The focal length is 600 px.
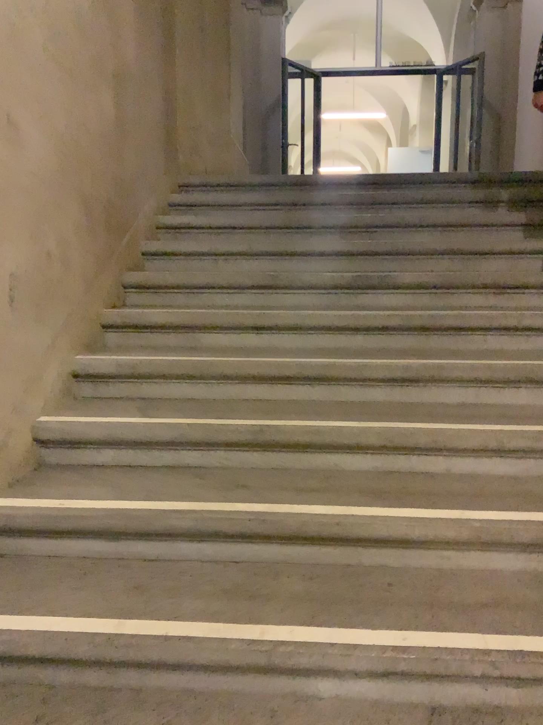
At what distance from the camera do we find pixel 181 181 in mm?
3777

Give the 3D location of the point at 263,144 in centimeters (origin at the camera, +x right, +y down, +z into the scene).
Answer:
(-6, -174, 497)

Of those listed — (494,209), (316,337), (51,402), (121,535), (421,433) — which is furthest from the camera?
(494,209)

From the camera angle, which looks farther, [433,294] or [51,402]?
[433,294]

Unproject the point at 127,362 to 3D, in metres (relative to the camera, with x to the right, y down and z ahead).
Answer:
(-0.55, 0.03, 2.32)

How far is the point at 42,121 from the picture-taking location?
200 centimetres

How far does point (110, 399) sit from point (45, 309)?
390mm

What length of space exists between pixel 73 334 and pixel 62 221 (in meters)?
0.41

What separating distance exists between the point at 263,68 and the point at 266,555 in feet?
14.3

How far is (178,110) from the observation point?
3.67 meters

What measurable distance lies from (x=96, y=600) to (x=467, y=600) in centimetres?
90

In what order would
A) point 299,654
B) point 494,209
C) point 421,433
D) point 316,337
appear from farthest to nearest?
point 494,209, point 316,337, point 421,433, point 299,654

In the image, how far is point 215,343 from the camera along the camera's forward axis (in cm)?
243

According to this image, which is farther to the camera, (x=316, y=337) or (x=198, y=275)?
(x=198, y=275)

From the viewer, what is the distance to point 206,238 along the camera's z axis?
3.16 meters

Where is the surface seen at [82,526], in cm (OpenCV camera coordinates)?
(-52, 48, 167)

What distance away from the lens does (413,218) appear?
3.26 metres

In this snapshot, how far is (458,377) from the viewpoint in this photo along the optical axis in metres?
2.19

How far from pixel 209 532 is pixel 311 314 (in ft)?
3.93

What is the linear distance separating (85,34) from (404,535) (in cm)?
217

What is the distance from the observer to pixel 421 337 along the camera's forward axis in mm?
2414

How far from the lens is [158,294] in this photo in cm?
273

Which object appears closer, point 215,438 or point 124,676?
point 124,676
